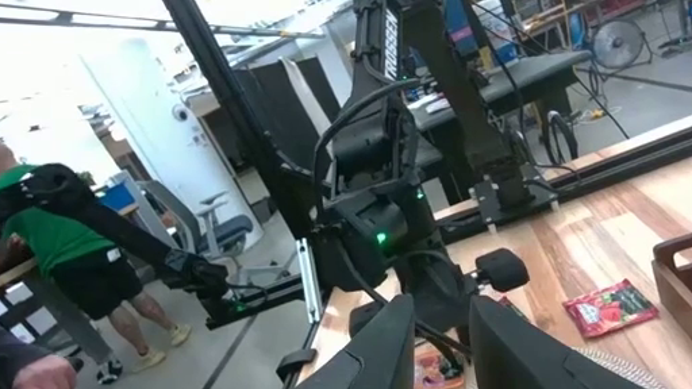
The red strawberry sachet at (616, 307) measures 2.9 inches across.
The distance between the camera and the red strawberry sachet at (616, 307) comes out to 17.7 inches.
